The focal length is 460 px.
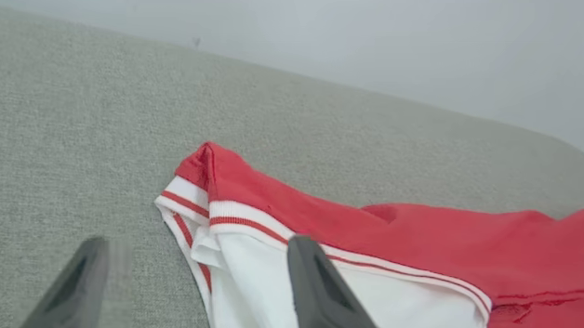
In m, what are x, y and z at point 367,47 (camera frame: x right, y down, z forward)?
(0.101, -0.162, 0.693)

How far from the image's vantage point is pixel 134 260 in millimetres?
193

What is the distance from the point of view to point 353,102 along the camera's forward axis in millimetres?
445

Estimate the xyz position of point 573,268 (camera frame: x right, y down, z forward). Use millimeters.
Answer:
(190, 73, 351)

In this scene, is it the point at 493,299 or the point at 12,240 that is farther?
the point at 493,299

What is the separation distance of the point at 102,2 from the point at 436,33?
46.4 cm

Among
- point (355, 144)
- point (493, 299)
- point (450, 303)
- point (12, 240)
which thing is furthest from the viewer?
point (355, 144)

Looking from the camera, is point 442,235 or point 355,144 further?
point 355,144

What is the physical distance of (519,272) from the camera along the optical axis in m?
0.311

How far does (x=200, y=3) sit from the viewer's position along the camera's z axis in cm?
56.1

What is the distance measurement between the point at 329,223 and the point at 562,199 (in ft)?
1.150

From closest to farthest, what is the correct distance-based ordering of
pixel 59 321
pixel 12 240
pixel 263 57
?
pixel 59 321, pixel 12 240, pixel 263 57

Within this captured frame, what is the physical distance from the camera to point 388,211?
29.5 centimetres

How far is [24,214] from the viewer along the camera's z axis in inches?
7.13

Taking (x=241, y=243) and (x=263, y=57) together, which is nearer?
(x=241, y=243)

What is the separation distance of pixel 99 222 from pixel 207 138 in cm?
10.3

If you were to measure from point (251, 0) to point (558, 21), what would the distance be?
1.557ft

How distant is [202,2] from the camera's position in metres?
0.560

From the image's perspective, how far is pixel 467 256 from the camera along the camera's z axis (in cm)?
29.6

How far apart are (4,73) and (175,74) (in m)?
0.121

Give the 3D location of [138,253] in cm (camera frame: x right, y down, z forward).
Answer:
(-6.9, 4.0, 19.7)

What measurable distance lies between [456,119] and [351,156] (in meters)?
0.227

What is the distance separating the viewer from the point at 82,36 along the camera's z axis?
0.316m
